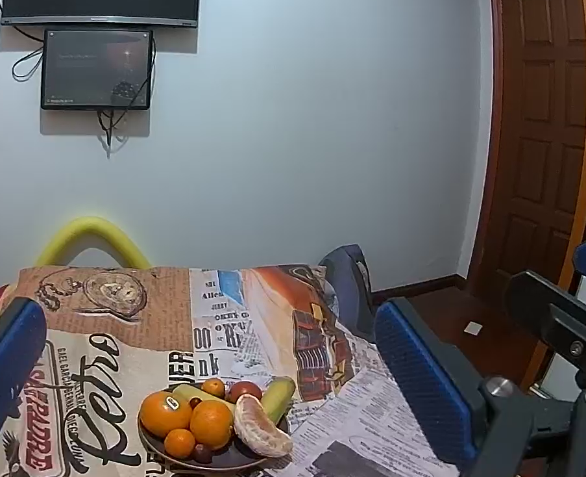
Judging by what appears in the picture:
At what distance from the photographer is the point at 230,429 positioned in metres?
0.44

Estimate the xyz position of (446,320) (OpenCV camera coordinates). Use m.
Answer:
(0.847, 0.453, 2.036)

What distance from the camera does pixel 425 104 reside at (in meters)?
1.91

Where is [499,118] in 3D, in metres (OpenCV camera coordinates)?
(1.216, -0.624, 2.003)

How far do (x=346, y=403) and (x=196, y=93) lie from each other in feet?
4.02

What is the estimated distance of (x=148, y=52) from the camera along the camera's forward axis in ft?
3.93

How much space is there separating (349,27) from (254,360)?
1.50 m

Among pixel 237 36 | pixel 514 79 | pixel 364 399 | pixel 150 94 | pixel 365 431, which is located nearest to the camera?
pixel 365 431

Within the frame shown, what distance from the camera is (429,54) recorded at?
183.8cm

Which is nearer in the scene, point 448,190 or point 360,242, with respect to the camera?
point 360,242

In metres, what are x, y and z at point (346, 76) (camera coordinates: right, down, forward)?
(0.259, -0.701, 1.656)

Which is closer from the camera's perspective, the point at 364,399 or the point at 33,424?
the point at 33,424

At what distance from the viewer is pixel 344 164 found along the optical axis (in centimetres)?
178.3

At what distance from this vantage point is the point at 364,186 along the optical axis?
187.1 cm

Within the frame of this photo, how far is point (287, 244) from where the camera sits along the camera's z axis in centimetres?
177.7

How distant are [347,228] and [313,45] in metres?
0.85

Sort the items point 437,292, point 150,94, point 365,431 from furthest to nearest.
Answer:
point 437,292 → point 150,94 → point 365,431

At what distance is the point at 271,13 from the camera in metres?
1.42

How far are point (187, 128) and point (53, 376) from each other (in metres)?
1.12

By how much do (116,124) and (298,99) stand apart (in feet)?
2.43

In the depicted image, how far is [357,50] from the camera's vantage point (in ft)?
5.39

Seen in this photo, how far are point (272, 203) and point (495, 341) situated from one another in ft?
4.43

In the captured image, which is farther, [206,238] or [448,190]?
[448,190]
